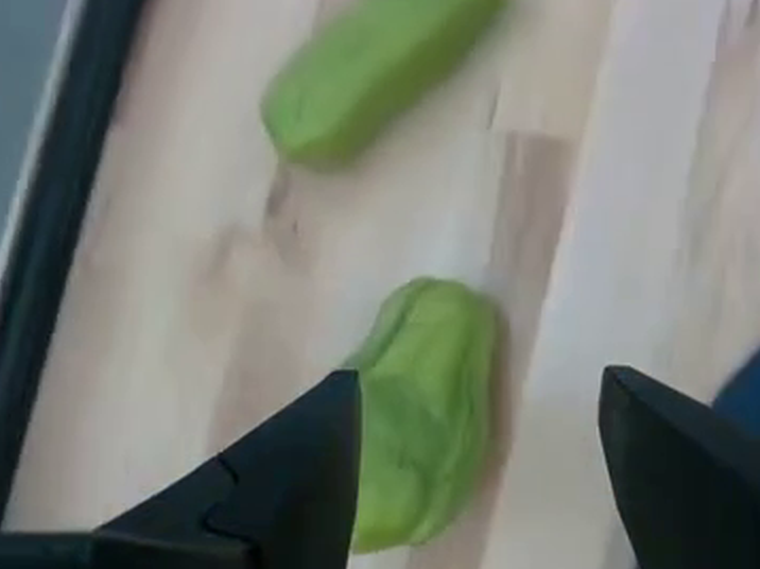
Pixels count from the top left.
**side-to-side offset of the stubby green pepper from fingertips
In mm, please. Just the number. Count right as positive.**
-9

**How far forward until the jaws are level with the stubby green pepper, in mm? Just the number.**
108

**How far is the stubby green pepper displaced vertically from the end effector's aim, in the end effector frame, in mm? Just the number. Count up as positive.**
-67

